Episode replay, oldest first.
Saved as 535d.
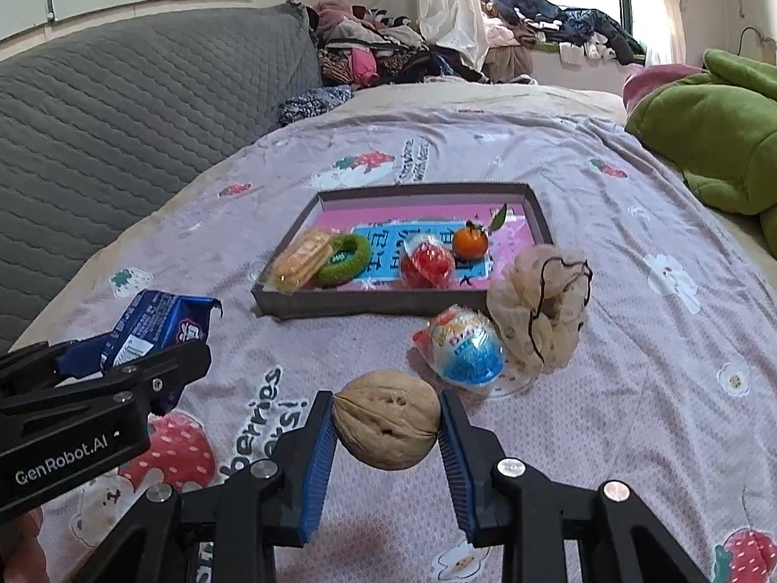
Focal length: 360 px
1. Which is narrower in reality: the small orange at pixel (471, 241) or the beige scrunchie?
the small orange
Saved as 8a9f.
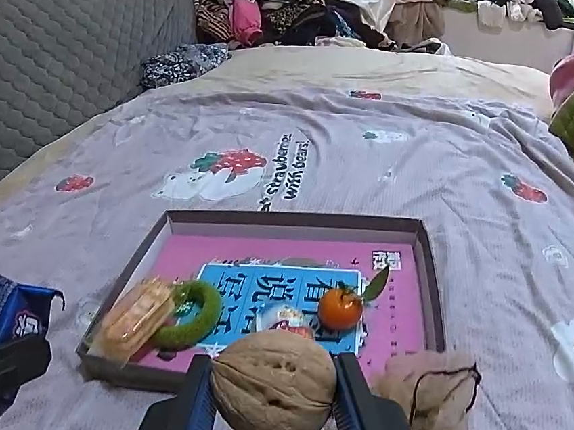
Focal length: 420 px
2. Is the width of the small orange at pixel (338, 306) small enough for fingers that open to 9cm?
yes
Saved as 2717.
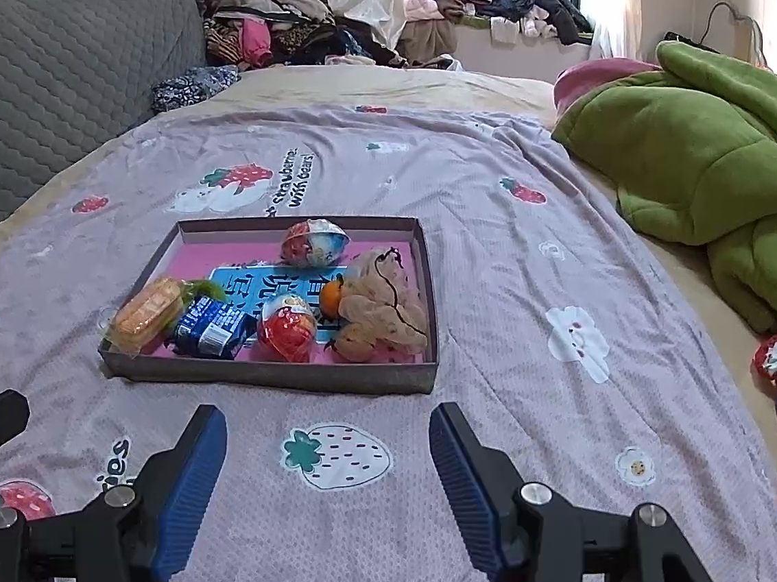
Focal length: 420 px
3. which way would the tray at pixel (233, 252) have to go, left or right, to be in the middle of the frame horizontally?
right
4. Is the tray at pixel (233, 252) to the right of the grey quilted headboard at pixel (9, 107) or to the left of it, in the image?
right
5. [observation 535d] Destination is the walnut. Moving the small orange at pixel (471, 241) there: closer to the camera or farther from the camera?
closer
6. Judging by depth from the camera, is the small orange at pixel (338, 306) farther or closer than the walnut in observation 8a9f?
farther
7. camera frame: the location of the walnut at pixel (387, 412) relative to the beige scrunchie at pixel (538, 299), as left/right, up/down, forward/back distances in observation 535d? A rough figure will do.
left: 11cm, down: 4cm and back: 13cm
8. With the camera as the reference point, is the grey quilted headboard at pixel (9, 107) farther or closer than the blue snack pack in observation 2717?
farther
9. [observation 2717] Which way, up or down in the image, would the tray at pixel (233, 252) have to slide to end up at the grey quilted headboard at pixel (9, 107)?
up
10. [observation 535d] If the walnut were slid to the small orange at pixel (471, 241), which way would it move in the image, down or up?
up
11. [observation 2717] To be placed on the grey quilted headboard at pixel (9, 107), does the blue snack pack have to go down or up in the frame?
up
